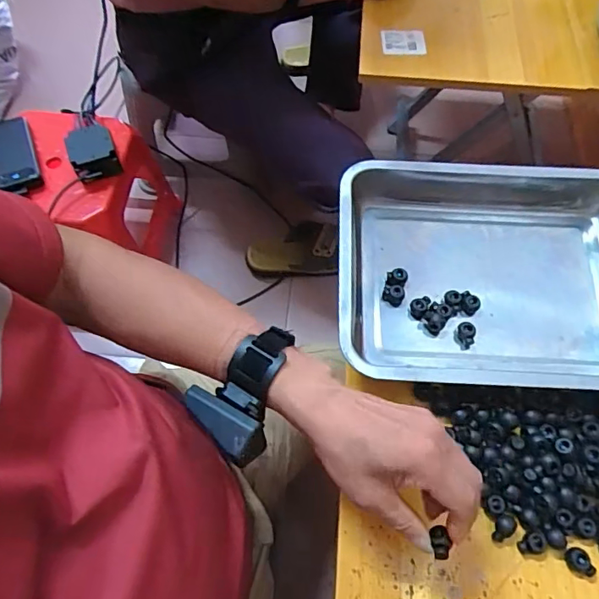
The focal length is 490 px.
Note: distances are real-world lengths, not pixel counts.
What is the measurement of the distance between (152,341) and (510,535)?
327mm

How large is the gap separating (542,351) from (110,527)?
408 mm

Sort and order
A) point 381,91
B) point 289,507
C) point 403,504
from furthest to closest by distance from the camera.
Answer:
point 381,91 > point 289,507 > point 403,504

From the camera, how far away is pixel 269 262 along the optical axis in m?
1.053

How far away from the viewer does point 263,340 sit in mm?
377

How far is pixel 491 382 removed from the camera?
1.374ft

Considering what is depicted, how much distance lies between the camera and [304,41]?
1331 mm

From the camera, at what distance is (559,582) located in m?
0.394

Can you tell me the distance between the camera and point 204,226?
1.144m

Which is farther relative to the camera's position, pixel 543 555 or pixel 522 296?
pixel 522 296

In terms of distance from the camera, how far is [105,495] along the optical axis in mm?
311

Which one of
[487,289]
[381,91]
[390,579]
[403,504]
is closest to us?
[403,504]

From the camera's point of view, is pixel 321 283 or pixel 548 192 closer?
pixel 548 192

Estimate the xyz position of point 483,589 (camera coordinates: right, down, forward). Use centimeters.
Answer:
(14.7, 23.1, 39.4)

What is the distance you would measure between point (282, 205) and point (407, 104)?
423mm

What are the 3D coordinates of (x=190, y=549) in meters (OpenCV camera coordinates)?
(-0.076, 0.175, 0.345)

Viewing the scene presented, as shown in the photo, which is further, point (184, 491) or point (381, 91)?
point (381, 91)

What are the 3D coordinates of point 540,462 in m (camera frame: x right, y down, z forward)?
(0.201, 0.136, 0.412)

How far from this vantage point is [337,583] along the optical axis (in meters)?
0.396

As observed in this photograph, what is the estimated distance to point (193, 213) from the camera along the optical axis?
3.807 ft

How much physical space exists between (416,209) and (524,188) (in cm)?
11.8

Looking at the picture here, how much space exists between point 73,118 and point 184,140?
40.1 cm

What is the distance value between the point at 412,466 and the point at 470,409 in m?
0.149
